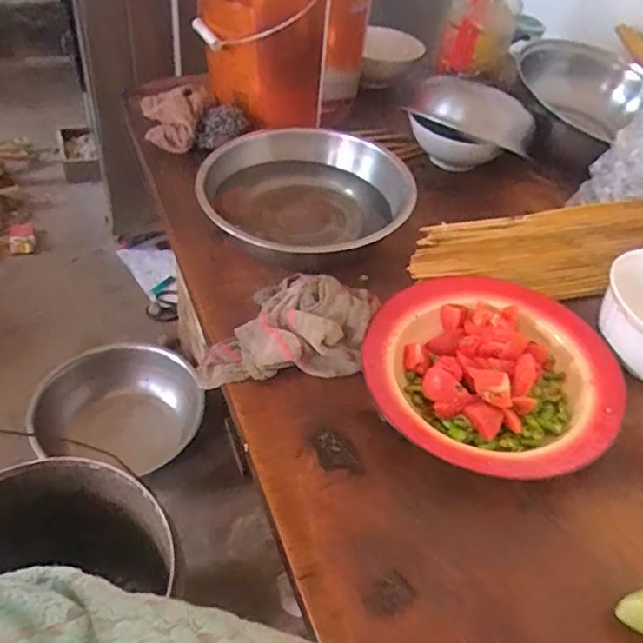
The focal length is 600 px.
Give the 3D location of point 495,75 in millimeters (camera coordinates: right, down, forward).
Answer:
(254, -359, 871)

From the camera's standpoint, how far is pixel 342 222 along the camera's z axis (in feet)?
2.28

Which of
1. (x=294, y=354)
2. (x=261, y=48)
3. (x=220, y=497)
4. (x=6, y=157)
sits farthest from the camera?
(x=6, y=157)

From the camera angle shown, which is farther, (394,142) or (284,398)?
(394,142)

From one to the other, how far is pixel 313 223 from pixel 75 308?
891 millimetres

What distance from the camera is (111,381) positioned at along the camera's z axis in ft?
3.99

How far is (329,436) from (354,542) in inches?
3.81

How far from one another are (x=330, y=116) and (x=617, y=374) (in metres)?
0.53

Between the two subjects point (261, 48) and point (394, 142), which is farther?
point (394, 142)

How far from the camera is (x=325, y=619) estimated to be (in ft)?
1.40

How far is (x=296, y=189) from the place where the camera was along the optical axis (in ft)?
2.31

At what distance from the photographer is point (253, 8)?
716mm

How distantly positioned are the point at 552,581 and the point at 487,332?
0.712 ft

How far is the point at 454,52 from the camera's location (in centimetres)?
83.8

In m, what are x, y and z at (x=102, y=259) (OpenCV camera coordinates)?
(-0.532, -0.151, 1.453)

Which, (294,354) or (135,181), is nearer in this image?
(294,354)

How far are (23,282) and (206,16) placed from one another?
91.9cm

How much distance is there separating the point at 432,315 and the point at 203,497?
2.380 ft

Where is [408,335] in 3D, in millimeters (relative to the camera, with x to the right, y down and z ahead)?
(86, 14, 588)

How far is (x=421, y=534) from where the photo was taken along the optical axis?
460 mm

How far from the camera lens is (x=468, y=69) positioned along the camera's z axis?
2.822 ft

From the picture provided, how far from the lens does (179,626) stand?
11.16 inches

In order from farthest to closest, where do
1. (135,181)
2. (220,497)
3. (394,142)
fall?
(135,181)
(220,497)
(394,142)
